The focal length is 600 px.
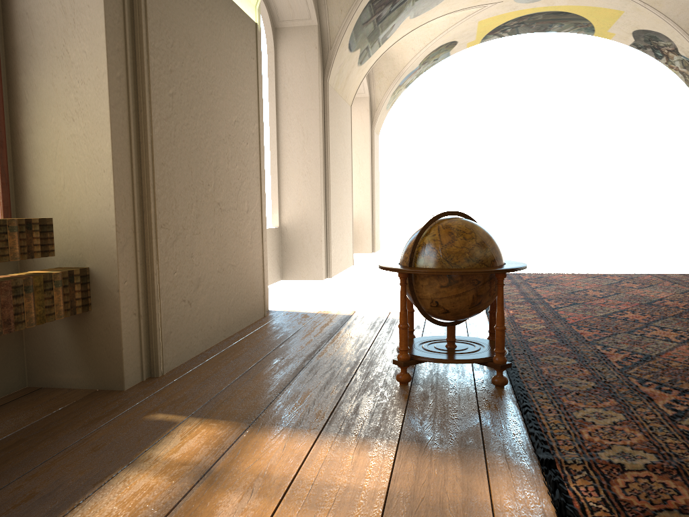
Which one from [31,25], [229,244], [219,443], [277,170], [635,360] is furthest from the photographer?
[277,170]

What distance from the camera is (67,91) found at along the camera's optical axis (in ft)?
15.7

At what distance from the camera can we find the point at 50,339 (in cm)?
503

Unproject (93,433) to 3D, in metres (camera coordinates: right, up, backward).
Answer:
(-1.68, -1.09, -4.00)

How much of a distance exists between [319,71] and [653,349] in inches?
345

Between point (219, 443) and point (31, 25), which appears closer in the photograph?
point (219, 443)

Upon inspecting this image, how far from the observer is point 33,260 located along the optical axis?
196 inches

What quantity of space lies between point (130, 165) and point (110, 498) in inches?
114

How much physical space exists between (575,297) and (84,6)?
792cm

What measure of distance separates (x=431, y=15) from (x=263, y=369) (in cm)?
1332

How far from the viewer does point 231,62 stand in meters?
7.10

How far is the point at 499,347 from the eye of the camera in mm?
4821

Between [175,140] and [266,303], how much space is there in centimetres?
332

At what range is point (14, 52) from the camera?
482 cm

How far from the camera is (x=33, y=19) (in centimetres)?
476

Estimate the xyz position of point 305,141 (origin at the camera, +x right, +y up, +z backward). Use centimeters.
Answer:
(-81, 269, -1243)

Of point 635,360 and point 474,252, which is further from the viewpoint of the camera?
point 635,360

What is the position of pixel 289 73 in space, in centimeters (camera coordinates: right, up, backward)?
(-114, 408, -1235)

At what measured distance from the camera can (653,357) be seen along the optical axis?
222 inches

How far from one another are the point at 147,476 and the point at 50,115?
311cm

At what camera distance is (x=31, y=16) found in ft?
15.6

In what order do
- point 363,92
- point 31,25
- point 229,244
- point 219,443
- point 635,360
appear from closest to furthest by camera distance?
1. point 219,443
2. point 31,25
3. point 635,360
4. point 229,244
5. point 363,92

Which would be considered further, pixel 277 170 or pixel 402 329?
pixel 277 170
